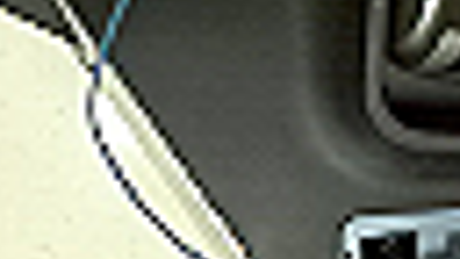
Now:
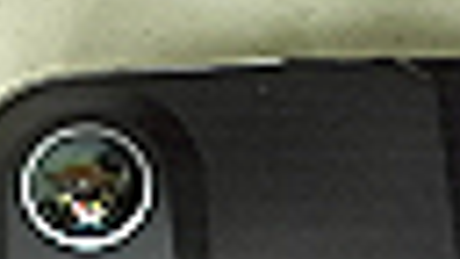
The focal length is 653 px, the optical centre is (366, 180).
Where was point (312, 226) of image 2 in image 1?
out of view
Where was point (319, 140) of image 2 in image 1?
out of view
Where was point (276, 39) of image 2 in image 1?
out of view
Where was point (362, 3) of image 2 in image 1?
out of view
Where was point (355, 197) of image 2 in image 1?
out of view
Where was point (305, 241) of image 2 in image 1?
out of view
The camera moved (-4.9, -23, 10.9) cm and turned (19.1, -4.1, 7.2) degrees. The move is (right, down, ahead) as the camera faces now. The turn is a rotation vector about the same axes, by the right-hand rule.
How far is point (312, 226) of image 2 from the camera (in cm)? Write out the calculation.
Match in image 1: out of view, so can't triangulate
Depth: about 31.5 cm
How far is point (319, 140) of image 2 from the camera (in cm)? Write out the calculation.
Match in image 1: out of view, so can't triangulate
Depth: about 32.1 cm
